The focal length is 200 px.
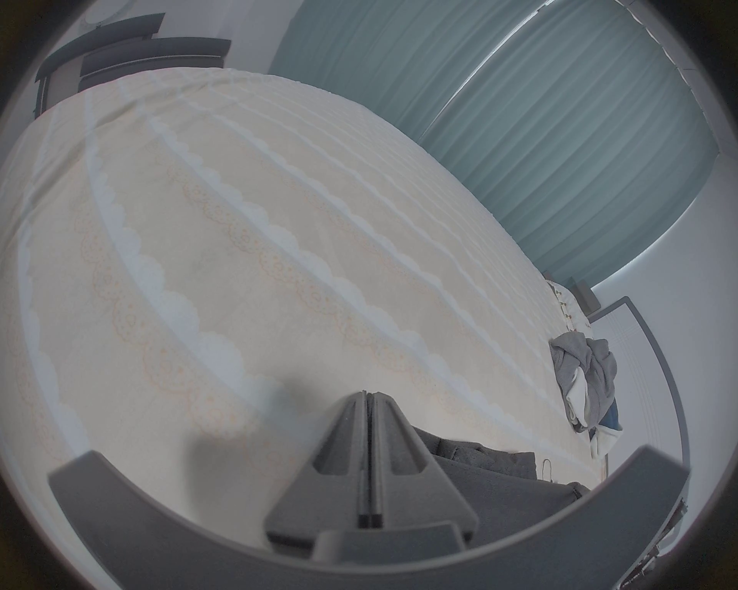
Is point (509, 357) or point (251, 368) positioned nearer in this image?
point (251, 368)

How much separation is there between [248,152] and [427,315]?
0.224 metres

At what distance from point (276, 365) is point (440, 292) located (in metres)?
0.158

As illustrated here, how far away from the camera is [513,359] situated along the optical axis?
21.0 centimetres

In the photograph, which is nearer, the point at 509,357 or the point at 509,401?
the point at 509,401

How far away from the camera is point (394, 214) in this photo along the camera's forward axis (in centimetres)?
22.1

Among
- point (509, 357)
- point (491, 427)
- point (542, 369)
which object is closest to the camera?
point (491, 427)

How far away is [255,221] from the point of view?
0.117 meters

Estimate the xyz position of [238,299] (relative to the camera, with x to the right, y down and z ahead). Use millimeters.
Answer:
(-65, 2, 89)

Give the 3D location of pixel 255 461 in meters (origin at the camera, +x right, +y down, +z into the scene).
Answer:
(-0.045, 0.066, 0.058)

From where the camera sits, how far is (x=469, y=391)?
5.53 inches

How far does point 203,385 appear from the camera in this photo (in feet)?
0.205

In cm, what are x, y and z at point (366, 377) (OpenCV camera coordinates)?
(-0.1, 4.4, 10.4)

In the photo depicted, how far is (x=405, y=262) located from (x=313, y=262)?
8.9 cm

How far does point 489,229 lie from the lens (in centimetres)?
57.4

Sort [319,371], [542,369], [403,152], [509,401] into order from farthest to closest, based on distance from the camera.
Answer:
[403,152]
[542,369]
[509,401]
[319,371]

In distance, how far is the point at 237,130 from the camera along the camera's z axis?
0.157 m

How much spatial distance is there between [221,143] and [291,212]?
120 mm

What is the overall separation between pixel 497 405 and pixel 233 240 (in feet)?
0.805

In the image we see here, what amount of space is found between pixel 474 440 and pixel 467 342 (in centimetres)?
8.5

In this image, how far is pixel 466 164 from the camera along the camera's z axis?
3.563ft

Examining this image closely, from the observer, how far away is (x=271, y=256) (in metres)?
0.111

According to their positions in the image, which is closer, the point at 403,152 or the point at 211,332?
the point at 211,332
